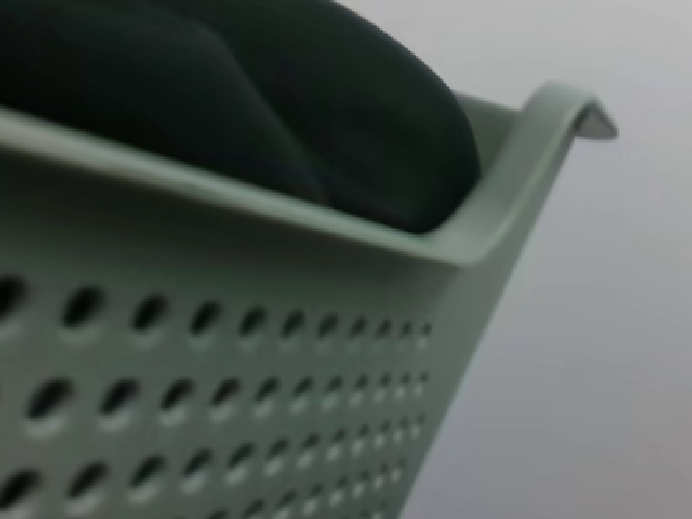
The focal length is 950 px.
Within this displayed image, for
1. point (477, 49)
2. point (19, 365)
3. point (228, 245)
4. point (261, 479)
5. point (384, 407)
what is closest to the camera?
point (19, 365)

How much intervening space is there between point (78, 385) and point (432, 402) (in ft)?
0.397

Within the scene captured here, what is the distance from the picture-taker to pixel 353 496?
0.642ft

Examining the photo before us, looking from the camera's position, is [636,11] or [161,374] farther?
[636,11]

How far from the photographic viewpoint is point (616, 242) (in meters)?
0.423

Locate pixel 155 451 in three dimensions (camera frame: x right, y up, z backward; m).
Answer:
(-0.025, -0.026, -0.127)

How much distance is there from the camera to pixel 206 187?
0.101 metres

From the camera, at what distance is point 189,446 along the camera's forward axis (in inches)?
5.28

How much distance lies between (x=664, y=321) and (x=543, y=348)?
0.055m

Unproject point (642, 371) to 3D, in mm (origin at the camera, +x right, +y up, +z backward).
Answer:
(134, -51, -438)

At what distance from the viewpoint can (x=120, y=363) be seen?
0.114 metres

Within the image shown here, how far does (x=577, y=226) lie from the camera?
0.420m

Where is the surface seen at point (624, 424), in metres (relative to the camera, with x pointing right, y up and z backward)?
(0.127, -0.076, -0.443)

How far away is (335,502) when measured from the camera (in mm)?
189

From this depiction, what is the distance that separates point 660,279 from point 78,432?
1.179 feet

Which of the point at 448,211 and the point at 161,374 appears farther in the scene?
the point at 448,211

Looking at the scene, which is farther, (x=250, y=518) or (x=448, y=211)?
(x=448, y=211)

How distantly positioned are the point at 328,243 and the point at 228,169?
0.095 feet

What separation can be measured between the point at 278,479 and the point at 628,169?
296 mm

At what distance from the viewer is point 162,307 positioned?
0.116 m

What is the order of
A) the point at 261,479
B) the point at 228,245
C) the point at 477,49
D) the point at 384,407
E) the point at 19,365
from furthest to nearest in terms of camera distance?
the point at 477,49 > the point at 384,407 > the point at 261,479 > the point at 228,245 > the point at 19,365

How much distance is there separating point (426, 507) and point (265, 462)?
0.303 meters

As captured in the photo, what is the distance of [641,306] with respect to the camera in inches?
16.95
